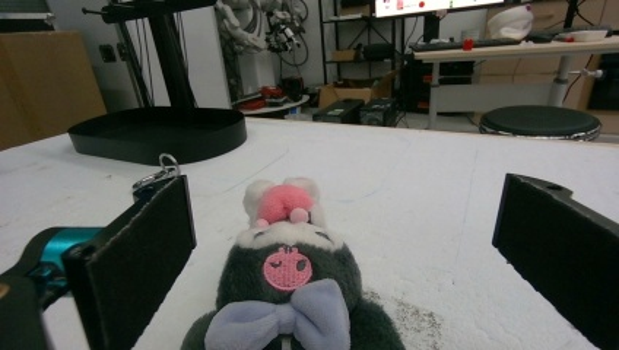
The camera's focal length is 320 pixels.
| the point at (x=196, y=150) distance to camera | 1.2 feet. |
| the point at (x=406, y=88) distance to camera | 8.7 feet. |
| depth to the point at (x=448, y=121) | 8.1 feet. |
| farther from viewpoint the point at (x=72, y=53) vs the grey plush toy @ (x=292, y=299) | The point at (x=72, y=53). |
